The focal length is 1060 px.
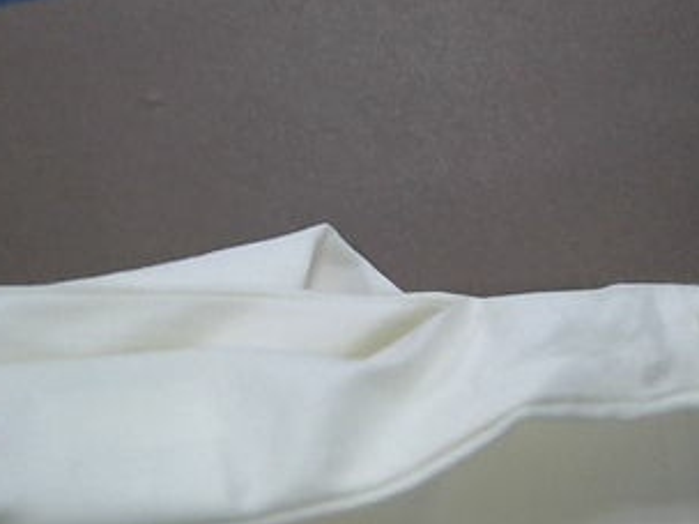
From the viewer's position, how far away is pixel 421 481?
0.675ft

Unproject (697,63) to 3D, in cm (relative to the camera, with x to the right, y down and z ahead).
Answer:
(8.5, -4.9, 26.8)

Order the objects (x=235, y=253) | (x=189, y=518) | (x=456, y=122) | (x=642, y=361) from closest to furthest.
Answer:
(x=189, y=518) → (x=642, y=361) → (x=235, y=253) → (x=456, y=122)

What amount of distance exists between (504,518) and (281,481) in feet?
0.168

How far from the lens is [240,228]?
0.244 metres

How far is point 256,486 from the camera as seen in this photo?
19.8 centimetres

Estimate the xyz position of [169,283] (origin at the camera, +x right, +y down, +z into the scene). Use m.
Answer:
(-0.039, 0.005, 0.230)

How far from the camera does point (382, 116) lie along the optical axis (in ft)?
0.841

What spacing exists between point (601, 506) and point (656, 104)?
10.0 centimetres

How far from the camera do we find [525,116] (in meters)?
0.258

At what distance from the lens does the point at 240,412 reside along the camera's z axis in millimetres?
204

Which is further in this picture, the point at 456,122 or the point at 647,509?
the point at 456,122

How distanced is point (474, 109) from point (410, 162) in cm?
2.1

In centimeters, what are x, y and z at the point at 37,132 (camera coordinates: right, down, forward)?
(-7.4, -3.1, 25.1)

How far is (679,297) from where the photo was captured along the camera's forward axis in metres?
0.222

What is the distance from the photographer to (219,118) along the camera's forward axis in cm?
25.4

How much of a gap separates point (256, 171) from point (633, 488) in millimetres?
110

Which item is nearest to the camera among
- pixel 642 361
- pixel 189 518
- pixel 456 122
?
pixel 189 518

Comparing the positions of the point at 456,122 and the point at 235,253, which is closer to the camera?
the point at 235,253

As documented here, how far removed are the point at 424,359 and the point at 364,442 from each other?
0.021 m

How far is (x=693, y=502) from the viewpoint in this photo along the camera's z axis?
8.79 inches

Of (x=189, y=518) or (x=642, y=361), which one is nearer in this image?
(x=189, y=518)

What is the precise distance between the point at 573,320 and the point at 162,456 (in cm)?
8.7
